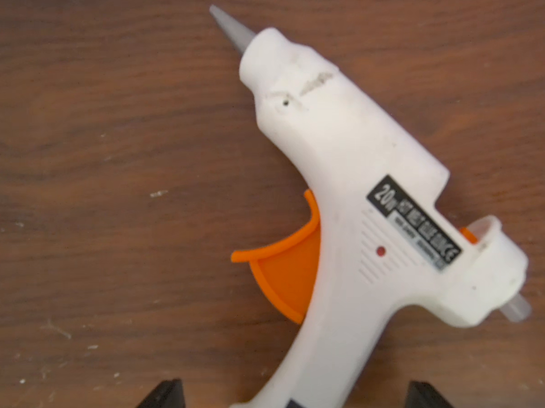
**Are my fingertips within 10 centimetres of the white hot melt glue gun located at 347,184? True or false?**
true

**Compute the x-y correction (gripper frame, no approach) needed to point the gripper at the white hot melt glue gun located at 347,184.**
right 1.7 centimetres, up 5.5 centimetres

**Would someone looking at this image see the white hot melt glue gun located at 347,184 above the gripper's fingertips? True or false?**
true

